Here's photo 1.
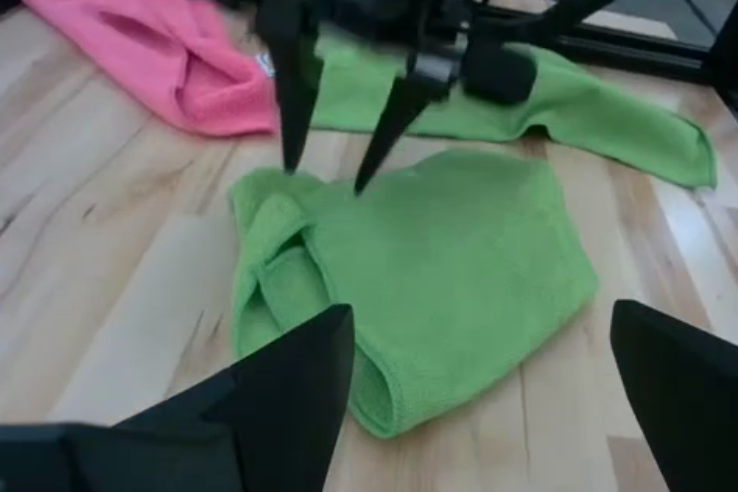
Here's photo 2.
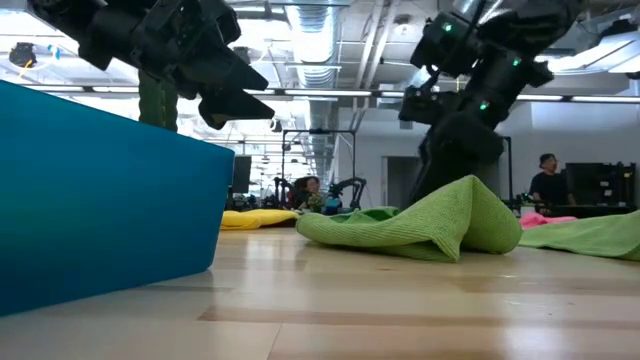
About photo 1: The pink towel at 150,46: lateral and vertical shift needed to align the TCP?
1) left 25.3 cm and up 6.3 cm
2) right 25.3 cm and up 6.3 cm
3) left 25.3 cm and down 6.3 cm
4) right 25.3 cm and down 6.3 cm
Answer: 1)
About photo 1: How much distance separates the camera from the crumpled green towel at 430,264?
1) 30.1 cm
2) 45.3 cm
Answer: 1)
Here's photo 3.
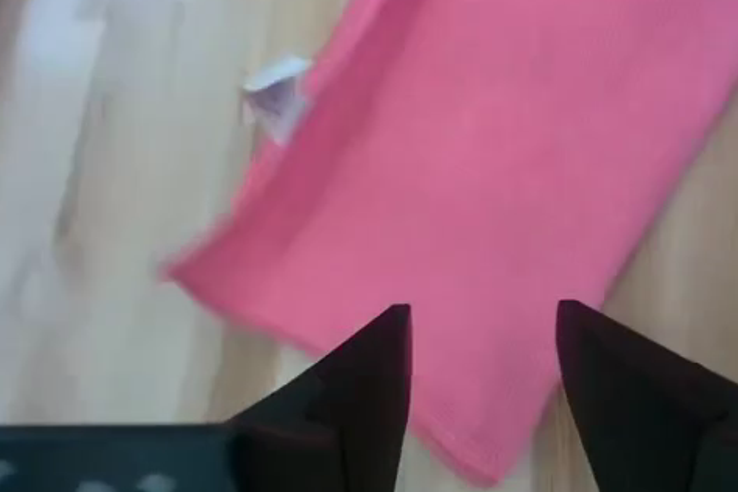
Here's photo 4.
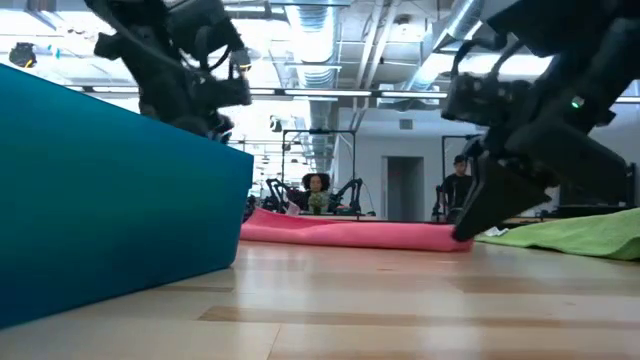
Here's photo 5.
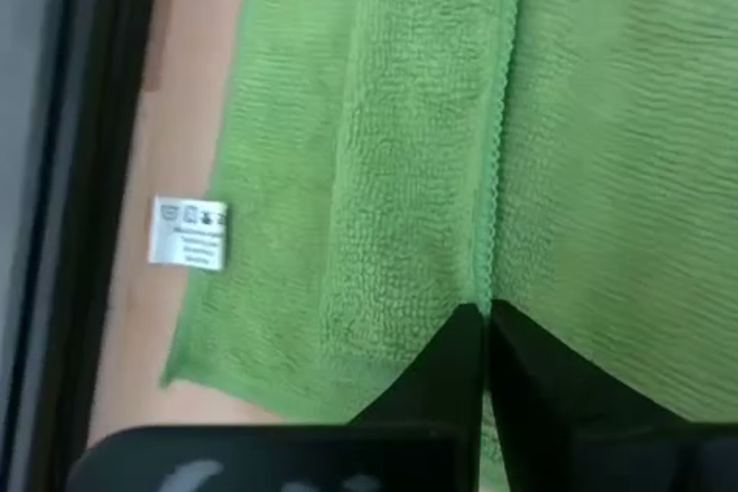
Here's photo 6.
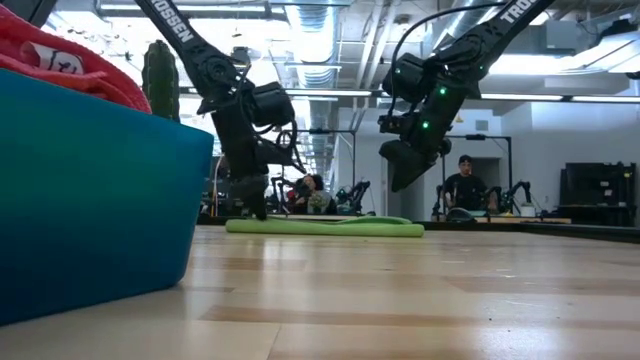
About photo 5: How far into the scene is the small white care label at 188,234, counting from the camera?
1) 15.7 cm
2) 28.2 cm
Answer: 1)
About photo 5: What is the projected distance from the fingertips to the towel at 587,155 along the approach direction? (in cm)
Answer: 1.6 cm.
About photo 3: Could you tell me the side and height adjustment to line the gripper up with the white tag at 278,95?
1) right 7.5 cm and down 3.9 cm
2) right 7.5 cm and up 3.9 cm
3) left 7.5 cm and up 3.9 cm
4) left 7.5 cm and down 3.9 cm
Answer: 3)
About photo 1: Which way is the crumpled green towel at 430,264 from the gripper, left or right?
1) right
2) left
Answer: 2)
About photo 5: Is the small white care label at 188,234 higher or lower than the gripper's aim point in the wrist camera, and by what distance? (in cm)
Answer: Up 0.3 cm.
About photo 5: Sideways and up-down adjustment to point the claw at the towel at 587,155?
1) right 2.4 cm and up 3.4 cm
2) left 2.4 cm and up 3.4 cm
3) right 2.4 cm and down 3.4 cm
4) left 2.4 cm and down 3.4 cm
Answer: 1)
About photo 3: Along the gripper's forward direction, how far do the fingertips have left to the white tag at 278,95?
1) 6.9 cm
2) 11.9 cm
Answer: 2)
